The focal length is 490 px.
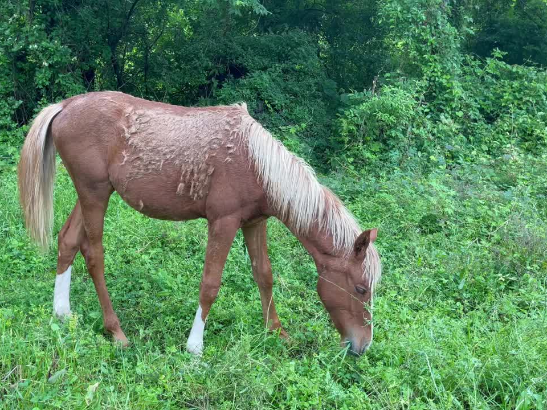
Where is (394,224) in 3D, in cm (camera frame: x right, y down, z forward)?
(124, 20, 514)

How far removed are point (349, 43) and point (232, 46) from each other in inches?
92.3

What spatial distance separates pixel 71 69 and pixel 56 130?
4.74 metres

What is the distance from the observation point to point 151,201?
134 inches

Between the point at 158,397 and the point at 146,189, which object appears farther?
the point at 146,189

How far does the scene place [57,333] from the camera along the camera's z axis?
9.61ft

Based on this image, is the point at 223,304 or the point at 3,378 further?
the point at 223,304

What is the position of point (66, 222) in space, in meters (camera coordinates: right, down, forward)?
(-1.62, 0.14, 3.76)

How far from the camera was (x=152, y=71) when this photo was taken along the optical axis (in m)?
8.66

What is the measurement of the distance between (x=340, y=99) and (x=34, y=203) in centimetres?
612

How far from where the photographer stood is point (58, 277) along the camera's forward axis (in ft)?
11.9

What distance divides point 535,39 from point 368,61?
3066 millimetres

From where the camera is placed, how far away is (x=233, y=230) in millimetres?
3251

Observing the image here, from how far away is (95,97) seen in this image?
352 centimetres

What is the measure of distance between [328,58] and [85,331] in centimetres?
766

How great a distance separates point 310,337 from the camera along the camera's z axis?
137 inches

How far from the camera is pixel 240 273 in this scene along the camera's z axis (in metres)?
4.33

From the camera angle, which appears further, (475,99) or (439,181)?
(475,99)

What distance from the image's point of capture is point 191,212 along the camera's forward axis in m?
3.40

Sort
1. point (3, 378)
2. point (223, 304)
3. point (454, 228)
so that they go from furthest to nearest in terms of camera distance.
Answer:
point (454, 228)
point (223, 304)
point (3, 378)

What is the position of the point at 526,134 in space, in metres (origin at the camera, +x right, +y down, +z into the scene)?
(3.96, -1.10, 7.91)

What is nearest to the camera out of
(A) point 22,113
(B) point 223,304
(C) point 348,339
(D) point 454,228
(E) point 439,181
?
(C) point 348,339

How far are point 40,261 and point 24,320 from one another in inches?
42.2
